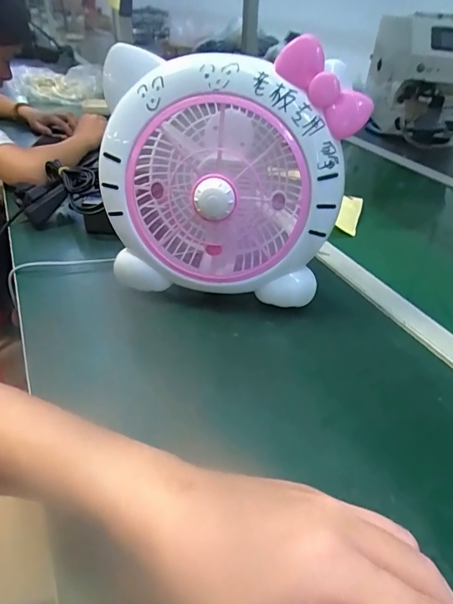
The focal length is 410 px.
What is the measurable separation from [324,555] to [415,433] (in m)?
0.25

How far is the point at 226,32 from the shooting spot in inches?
64.77

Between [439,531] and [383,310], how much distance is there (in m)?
0.26

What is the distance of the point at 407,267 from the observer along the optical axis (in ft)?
4.39

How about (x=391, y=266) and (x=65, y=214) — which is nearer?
(x=65, y=214)

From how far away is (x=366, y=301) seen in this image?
0.52 meters

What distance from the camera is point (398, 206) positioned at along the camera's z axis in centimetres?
124.0

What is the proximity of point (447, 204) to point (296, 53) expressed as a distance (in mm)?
1018

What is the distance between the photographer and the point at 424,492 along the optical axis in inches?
12.60

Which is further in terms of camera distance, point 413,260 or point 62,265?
point 413,260

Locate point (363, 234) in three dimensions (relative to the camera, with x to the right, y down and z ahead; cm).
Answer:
(43.9, -21.5, 131.3)

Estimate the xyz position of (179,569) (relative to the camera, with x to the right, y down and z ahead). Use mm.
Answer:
(-18, 104, 159)

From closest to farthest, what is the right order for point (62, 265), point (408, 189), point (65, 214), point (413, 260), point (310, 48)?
point (310, 48)
point (62, 265)
point (65, 214)
point (408, 189)
point (413, 260)

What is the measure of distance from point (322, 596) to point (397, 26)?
136.7 cm

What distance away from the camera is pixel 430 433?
36.3 cm

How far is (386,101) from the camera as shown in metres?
1.12

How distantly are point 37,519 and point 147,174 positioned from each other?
38.40 inches

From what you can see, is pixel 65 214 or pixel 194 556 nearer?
pixel 194 556

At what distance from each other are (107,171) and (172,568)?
0.37 metres

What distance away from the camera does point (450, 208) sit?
3.947 ft

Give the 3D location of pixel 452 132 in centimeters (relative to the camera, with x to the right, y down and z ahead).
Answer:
(61.6, -46.3, 111.9)

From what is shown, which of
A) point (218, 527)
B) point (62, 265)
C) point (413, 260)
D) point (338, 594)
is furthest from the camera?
point (413, 260)

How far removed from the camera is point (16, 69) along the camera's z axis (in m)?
1.32
